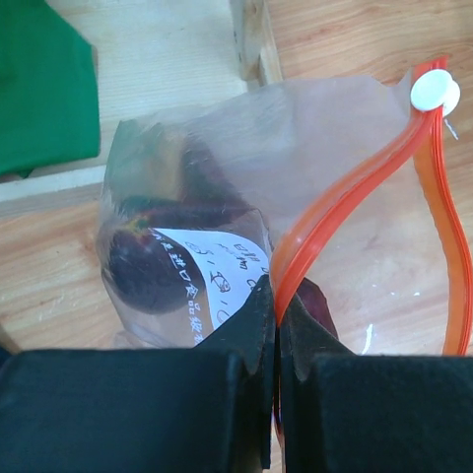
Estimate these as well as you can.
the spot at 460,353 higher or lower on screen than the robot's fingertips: lower
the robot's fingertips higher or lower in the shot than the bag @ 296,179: lower
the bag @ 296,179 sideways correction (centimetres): right by 1.3
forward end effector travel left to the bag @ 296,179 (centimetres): 20.4
